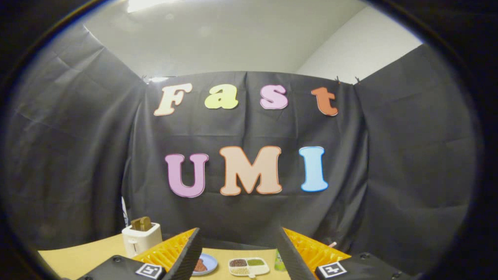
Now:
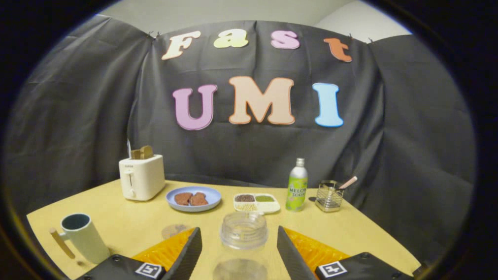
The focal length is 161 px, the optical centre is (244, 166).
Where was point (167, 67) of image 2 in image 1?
[160, 124]
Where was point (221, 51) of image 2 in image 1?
[212, 113]
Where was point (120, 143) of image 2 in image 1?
[116, 201]
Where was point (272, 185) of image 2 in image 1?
[262, 246]
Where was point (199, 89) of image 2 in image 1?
[191, 158]
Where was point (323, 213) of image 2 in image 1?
hidden
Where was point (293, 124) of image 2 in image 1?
[281, 193]
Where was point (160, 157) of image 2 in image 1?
[158, 227]
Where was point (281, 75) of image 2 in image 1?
[269, 143]
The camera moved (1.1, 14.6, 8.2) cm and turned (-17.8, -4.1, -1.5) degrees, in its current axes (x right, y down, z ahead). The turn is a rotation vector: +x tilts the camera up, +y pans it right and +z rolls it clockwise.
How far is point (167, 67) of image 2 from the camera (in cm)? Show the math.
In image 1: (160, 124)
Lens distortion: too large to triangulate
Estimated depth ≈ 80.6 cm
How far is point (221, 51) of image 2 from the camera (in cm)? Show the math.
In image 1: (212, 113)
Lens distortion: too large to triangulate
Estimated depth ≈ 74.0 cm
